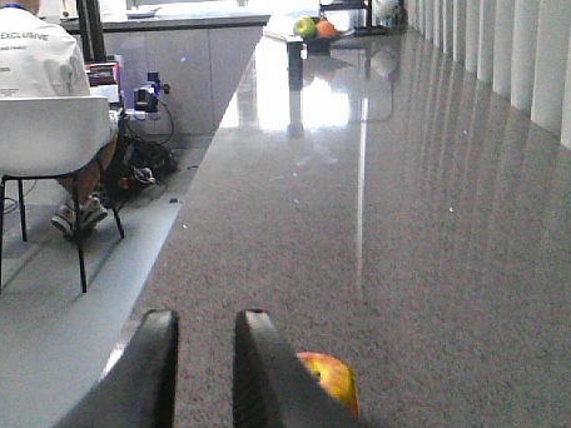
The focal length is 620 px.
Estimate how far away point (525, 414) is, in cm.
50.6
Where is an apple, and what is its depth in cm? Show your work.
Pixel: (337, 378)
Edge pixels: (315, 352), (357, 406)
Size in the image = √((357 - 315)² + (406 - 352)²) = 68 px
True size ≈ 5.2 cm
Distance = focal length × true size / size in the image = 620 × 5.2 / 68 = 47.4 cm
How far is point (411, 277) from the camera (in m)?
0.727
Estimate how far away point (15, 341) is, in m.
2.179
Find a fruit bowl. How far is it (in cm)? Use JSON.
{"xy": [314, 30], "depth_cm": 227.4}
